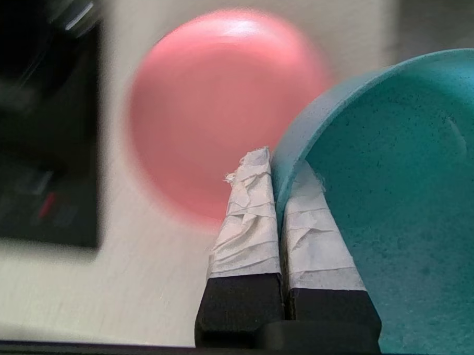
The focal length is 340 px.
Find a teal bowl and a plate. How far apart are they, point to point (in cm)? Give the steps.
Teal bowl: pixel (430, 204), depth ≈ 18.5 cm
Plate: pixel (217, 110), depth ≈ 33.8 cm
Gap across the image ≈ 15.0 cm
Depth gap = 33.8 − 18.5 = 15.3 cm
Total distance = √(gap across the image² + depth gap²) = √(15.0² + 15.3²) = 21.4 cm
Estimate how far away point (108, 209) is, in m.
0.378
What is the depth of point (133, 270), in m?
0.376
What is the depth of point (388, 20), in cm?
31.2
